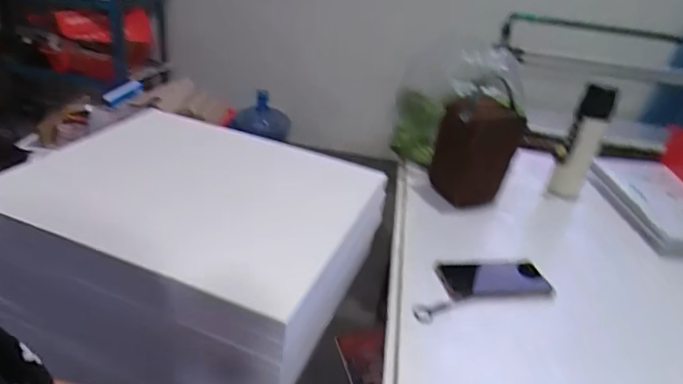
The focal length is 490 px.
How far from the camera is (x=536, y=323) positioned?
685 millimetres

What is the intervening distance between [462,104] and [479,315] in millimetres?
417

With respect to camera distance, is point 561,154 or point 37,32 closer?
point 561,154

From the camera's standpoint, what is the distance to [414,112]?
109.3cm

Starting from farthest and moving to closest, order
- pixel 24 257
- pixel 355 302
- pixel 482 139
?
pixel 355 302 → pixel 482 139 → pixel 24 257

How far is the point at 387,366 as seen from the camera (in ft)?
1.864

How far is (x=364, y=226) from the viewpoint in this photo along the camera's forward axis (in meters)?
0.701

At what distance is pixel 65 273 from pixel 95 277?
0.046 m

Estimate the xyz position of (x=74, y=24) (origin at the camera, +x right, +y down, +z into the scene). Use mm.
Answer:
(-1036, -649, 1898)

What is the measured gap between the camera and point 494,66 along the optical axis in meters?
1.091

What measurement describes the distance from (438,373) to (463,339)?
5.9 centimetres

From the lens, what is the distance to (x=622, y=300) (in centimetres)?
69.7

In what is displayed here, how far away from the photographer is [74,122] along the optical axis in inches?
64.16

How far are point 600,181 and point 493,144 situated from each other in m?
0.289

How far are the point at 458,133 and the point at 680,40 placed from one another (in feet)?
6.030

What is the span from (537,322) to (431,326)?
15.5 centimetres

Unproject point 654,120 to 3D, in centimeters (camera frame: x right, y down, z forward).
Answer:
(130.3, -30.0, 203.6)

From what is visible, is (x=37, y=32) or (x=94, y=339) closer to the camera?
(x=94, y=339)

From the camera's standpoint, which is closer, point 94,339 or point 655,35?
point 94,339

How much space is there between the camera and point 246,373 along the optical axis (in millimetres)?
514

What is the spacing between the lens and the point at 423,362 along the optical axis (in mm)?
643

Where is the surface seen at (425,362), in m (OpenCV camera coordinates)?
(0.111, 0.224, 0.643)

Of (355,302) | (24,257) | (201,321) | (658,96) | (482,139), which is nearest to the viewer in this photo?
(201,321)
